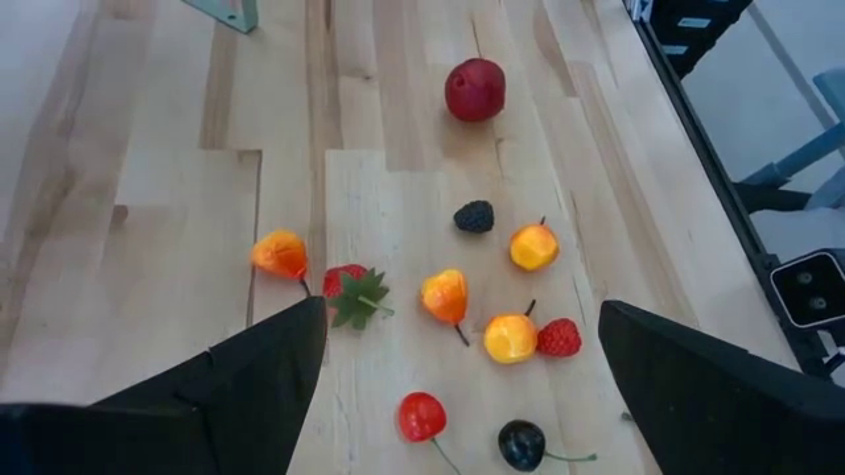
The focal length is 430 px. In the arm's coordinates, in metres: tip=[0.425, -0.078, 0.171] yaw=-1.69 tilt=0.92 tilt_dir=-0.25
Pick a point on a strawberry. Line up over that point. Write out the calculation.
Strawberry: pixel (559, 338)
Where the gripper would land: (404, 416)
Gap right in the image: about 0.091 m
Gap up in the image: about 0.045 m
Image right, in the arm's axes = (cos(yaw), sin(yaw)) = (cos(-1.69), sin(-1.69)) = (-0.119, -0.993)
Image up, in the arm's axes = (-sin(yaw), cos(yaw)) = (0.993, -0.119)
Move = gap right * image right + gap up * image up = 0.091 * (-0.119, -0.993) + 0.045 * (0.993, -0.119) = (0.034, -0.096) m
Goal = tip + move = (0.425, -0.078) + (0.034, -0.096) = (0.459, -0.174) m
Length of the move = sqrt(0.034^2 + (-0.096)^2) = 0.102 m
Lined up before the move (within 0.02 m)? 0.102 >= 0.02, so no
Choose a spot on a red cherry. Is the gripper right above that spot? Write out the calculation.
Red cherry: pixel (420, 408)
Where the gripper would land: (404, 416)
Gap right in the image: about 0.008 m
Gap up in the image: about 0.004 m
Image right, in the arm's axes = (cos(yaw), sin(yaw)) = (cos(-1.69), sin(-1.69)) = (-0.119, -0.993)
Image up, in the arm's axes = (-sin(yaw), cos(yaw)) = (0.993, -0.119)
Move = gap right * image right + gap up * image up = 0.008 * (-0.119, -0.993) + 0.004 * (0.993, -0.119) = (0.003, -0.008) m
Goal = tip + move = (0.425, -0.078) + (0.003, -0.008) = (0.428, -0.086) m
Length of the move = sqrt(0.003^2 + (-0.008)^2) = 0.009 m
Lined up (within 0.02 m)? 0.009 < 0.02, so yes
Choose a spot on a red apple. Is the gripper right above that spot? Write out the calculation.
Red apple: pixel (477, 78)
Where the gripper would land: (404, 416)
Gap right in the image: about 0.042 m
Gap up in the image: about 0.224 m
Image right, in the arm's axes = (cos(yaw), sin(yaw)) = (cos(-1.69), sin(-1.69)) = (-0.119, -0.993)
Image up, in the arm's axes = (-sin(yaw), cos(yaw)) = (0.993, -0.119)
Move = gap right * image right + gap up * image up = 0.042 * (-0.119, -0.993) + 0.224 * (0.993, -0.119) = (0.217, -0.068) m
Goal = tip + move = (0.425, -0.078) + (0.217, -0.068) = (0.642, -0.146) m
Length of the move = sqrt(0.217^2 + (-0.068)^2) = 0.227 m
Lined up (within 0.02 m)? 0.227 >= 0.02, so no
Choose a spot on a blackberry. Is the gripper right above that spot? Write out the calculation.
Blackberry: pixel (473, 217)
Where the gripper would land: (404, 416)
Gap right in the image: about 0.041 m
Gap up in the image: about 0.125 m
Image right, in the arm's axes = (cos(yaw), sin(yaw)) = (cos(-1.69), sin(-1.69)) = (-0.119, -0.993)
Image up, in the arm's axes = (-sin(yaw), cos(yaw)) = (0.993, -0.119)
Move = gap right * image right + gap up * image up = 0.041 * (-0.119, -0.993) + 0.125 * (0.993, -0.119) = (0.119, -0.056) m
Goal = tip + move = (0.425, -0.078) + (0.119, -0.056) = (0.544, -0.134) m
Length of the move = sqrt(0.119^2 + (-0.056)^2) = 0.132 m
Lined up (within 0.02 m)? 0.132 >= 0.02, so no
